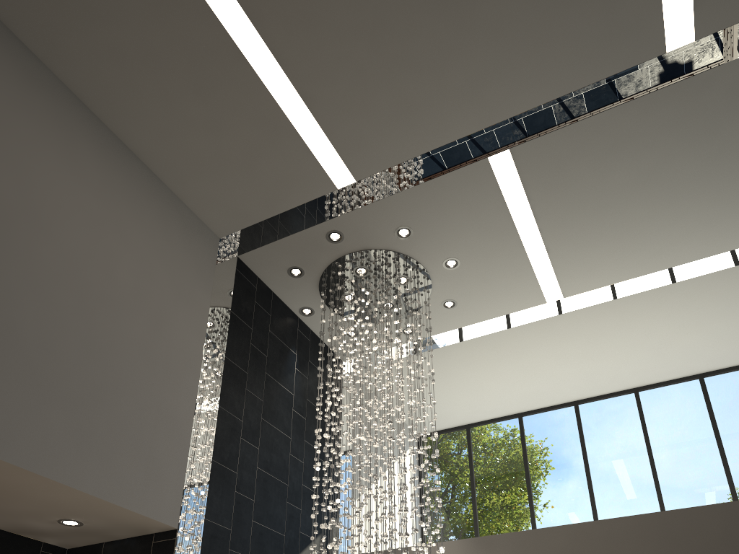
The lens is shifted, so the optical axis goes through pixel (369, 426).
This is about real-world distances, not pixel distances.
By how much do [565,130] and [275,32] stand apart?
2518 mm

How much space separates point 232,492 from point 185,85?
11.3 feet

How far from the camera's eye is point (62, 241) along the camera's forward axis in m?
4.62

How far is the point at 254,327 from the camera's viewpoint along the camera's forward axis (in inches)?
265

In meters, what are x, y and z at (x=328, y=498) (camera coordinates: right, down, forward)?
(-0.49, 0.86, 7.41)

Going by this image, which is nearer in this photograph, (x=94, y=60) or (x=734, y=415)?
(x=94, y=60)

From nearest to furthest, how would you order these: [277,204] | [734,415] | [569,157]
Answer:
[569,157] → [277,204] → [734,415]

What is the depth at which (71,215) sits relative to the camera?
187 inches

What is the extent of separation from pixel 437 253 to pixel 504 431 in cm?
404

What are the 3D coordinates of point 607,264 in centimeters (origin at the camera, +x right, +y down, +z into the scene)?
(261, -178, 684)

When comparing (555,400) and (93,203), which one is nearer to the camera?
(93,203)

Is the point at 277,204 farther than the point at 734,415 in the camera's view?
No

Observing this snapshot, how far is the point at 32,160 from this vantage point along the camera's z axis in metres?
4.52

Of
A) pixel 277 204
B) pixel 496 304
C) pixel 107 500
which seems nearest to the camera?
pixel 107 500

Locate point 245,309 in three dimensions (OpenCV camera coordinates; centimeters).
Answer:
(-133, -124, 664)

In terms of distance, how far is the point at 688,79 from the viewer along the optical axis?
4936 mm

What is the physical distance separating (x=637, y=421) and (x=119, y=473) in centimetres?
724

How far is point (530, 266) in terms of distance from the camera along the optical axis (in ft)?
22.5

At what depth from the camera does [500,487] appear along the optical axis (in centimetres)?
958

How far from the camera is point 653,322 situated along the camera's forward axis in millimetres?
7777

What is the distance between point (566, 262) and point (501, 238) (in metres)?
0.86

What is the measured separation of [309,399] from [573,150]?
3.86 metres

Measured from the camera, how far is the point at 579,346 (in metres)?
8.26
